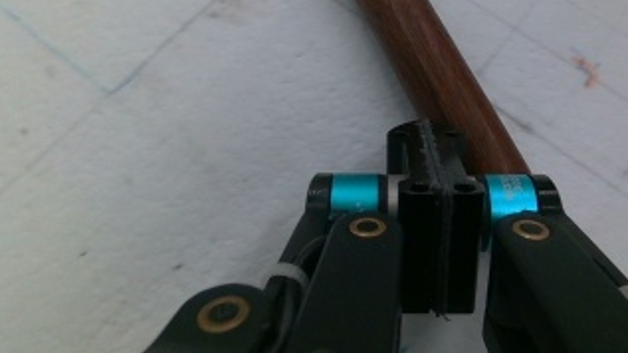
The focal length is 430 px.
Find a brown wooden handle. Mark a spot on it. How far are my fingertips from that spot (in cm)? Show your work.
Where the fingertips would meet: at (417, 167), depth ≈ 11.4 cm
Brown wooden handle: at (440, 84), depth ≈ 9.2 cm
Ahead = object depth - fingertip depth = 9.2 - 11.4 = -2.2 cm
Right of the fingertips ≈ 0.3 cm
Down from the fingertips ≈ -1.9 cm
Total distance = √(ahead² + right² + down²) = √((-2.2)² + 0.3² + (-1.9)²) = 2.9 cm
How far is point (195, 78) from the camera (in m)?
0.121
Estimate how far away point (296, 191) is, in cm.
11.1
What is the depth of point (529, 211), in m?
0.076
